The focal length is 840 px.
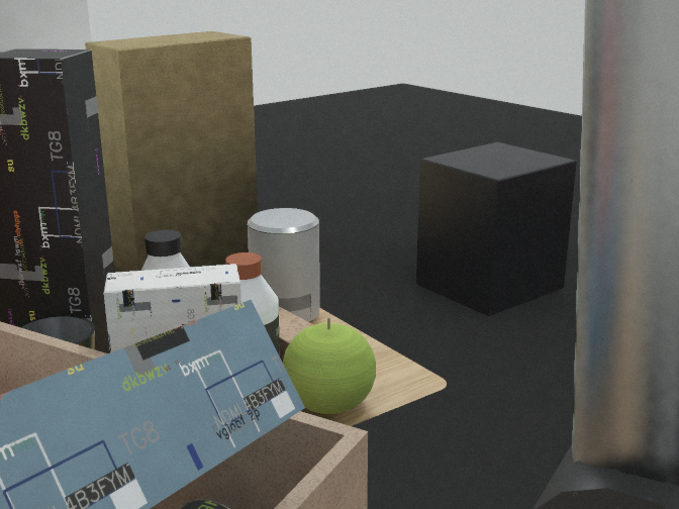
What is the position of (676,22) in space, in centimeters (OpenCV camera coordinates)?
(9.5, -6.5, 24.2)

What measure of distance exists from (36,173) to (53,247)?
6.5 cm

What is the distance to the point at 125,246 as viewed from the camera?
2.862m

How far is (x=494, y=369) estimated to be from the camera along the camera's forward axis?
237.4 centimetres

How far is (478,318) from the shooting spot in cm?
268.1

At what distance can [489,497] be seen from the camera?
183.7cm

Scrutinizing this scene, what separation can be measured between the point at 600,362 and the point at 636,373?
0.041ft

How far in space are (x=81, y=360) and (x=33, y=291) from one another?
0.586ft

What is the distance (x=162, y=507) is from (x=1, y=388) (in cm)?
15.8

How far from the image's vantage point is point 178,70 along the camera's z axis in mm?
2706

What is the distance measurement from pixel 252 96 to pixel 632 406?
2.722 meters

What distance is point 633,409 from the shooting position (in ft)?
0.932

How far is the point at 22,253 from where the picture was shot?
2.304ft

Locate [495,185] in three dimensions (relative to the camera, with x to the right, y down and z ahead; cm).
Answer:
(46.6, -20.7, 254.5)

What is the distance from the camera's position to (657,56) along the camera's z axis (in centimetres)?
24.7

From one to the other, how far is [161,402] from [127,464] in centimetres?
3.5

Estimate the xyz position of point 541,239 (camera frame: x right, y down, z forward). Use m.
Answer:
(0.648, -0.047, 2.748)

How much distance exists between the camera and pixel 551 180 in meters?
2.693
